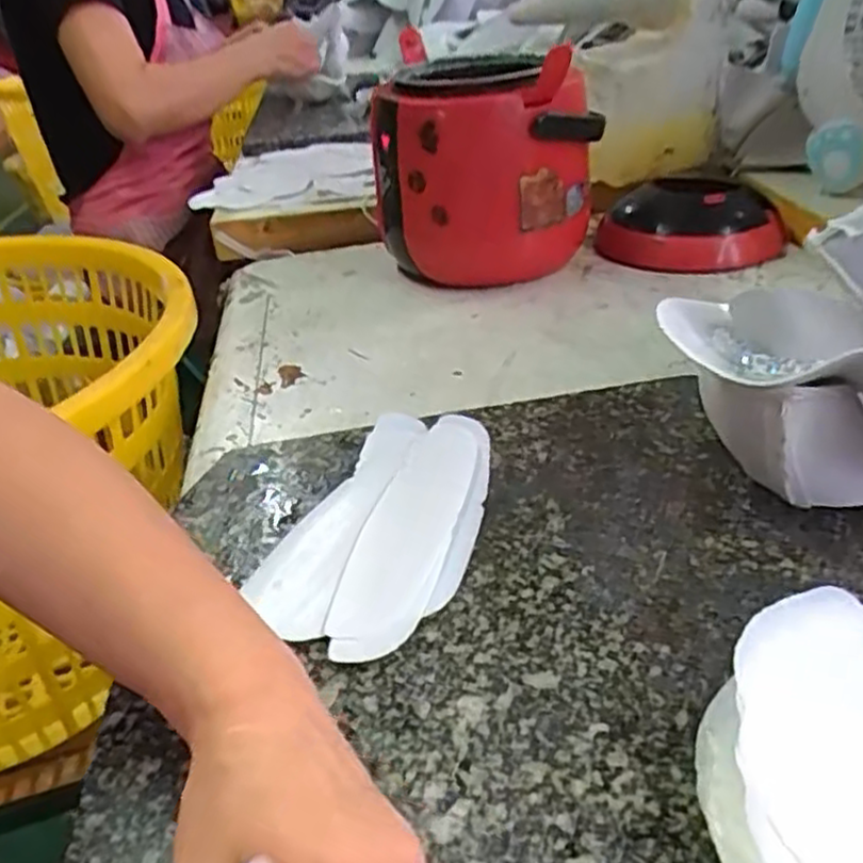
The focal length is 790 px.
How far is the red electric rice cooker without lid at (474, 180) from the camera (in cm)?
66.3
